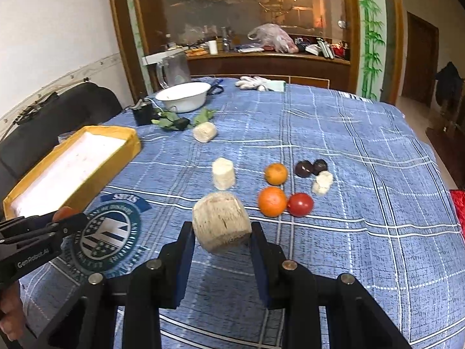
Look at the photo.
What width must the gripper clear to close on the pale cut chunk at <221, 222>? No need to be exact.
0.03 m
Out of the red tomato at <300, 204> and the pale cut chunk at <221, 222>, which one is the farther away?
the red tomato
